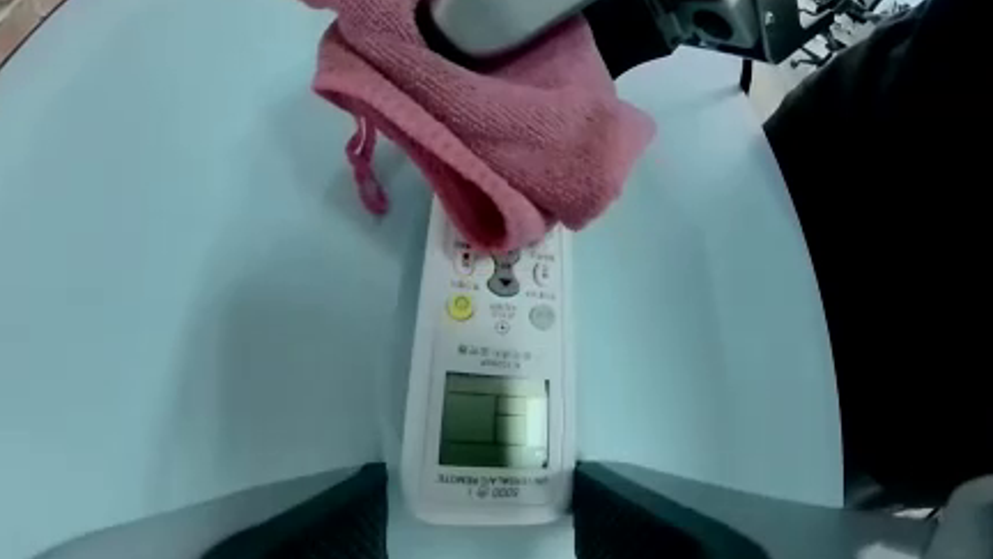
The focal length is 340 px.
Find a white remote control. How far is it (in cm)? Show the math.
Pixel: (488, 401)
Edge pixels: (412, 359), (570, 372)
Span in the image = √((570 - 412)² + (372 - 359)²) = 159 px
Actual span ≈ 4.8 cm
Distance = focal length × actual span / span in the image = 340 × 4.8 / 159 = 10.3 cm
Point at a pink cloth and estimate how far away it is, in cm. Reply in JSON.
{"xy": [525, 148], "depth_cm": 8.3}
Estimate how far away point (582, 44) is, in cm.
8.2
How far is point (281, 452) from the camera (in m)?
0.10
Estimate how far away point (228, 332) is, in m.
0.11
